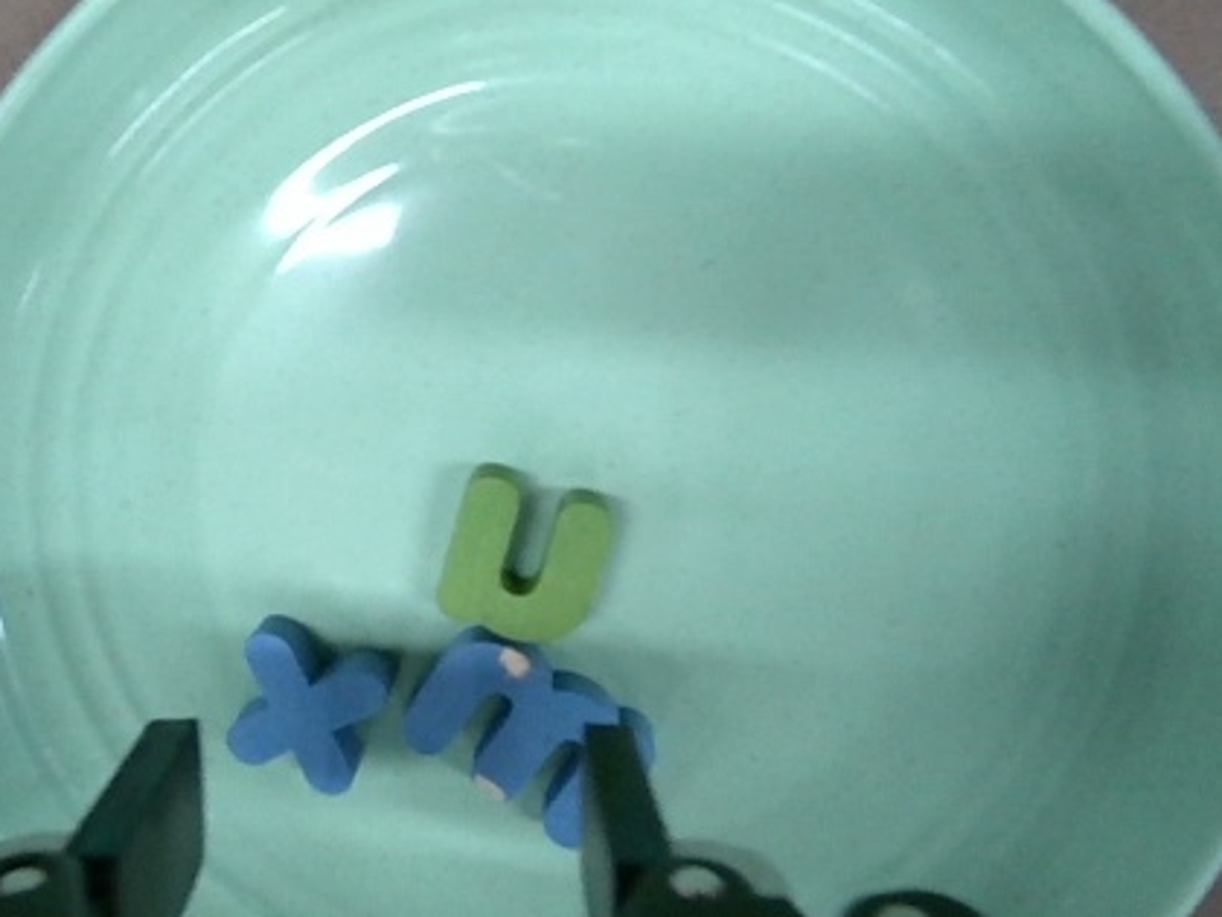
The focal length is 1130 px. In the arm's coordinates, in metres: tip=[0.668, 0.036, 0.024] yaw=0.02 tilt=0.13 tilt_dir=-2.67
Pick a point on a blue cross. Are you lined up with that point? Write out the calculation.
Blue cross: at (312, 705)
Where the gripper would land: (411, 747)
Gap right in the image ≈ -0.015 m
Gap up in the image ≈ 0.009 m
Image right, in the arm's axes = (cos(yaw), sin(yaw)) = (cos(0.02), sin(0.02)) = (1.000, 0.020)
Image up, in the arm's axes = (-sin(yaw), cos(yaw)) = (-0.020, 1.000)
Move = gap right * image right + gap up * image up = -0.015 * (1.000, 0.020) + 0.009 * (-0.020, 1.000) = (-0.015, 0.009) m
New position = tip + move = (0.668, 0.036) + (-0.015, 0.009) = (0.653, 0.045) m
Distance to move = sqrt((-0.015)^2 + 0.009^2) = 0.017 m
Lined up (within 0.02 m)? 0.017 < 0.02, so yes
